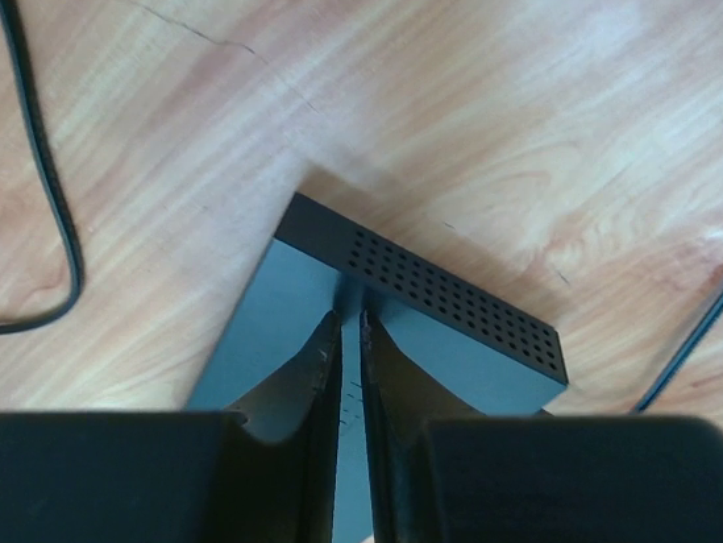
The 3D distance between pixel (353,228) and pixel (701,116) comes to 3.8 in.
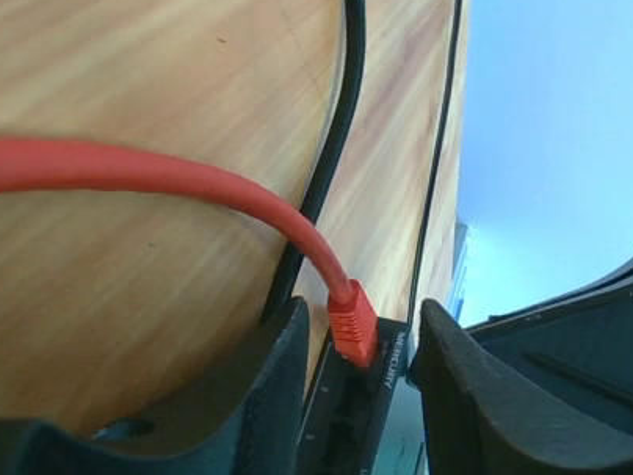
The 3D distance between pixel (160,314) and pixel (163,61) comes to 1.6 in.
